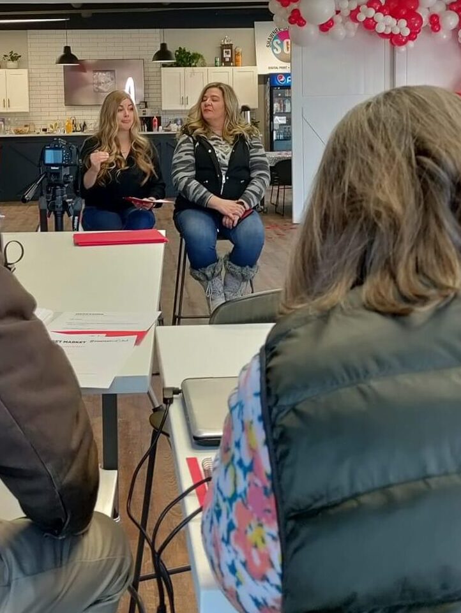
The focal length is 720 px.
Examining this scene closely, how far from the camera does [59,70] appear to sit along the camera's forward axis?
11.3 metres

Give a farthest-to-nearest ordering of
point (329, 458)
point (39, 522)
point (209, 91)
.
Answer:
point (209, 91)
point (39, 522)
point (329, 458)

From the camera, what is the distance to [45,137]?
34.6 feet

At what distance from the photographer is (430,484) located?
0.57m

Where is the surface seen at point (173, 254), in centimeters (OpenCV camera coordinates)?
(-49, -45, 623)

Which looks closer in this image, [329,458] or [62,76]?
[329,458]

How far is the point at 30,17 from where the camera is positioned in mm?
10781

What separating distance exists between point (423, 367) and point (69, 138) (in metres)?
10.5

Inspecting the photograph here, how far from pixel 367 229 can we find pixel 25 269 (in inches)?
63.8

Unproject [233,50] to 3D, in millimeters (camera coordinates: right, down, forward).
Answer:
(45, -4018, 11336)

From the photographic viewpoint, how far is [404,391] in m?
0.57

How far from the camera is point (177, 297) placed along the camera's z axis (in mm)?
3977

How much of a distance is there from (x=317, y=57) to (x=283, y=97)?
12.2 ft

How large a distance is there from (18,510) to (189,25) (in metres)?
11.1

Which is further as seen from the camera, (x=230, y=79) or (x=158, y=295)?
(x=230, y=79)

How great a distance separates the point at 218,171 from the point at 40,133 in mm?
8260

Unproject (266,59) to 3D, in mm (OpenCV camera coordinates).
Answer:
(561, -3843, 11234)

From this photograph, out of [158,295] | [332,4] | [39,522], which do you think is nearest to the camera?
[39,522]

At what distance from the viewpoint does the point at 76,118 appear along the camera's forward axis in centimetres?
1148

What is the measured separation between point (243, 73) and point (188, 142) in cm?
828

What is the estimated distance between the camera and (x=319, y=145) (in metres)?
7.77

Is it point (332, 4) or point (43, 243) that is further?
point (332, 4)

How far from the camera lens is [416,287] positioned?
2.09 ft
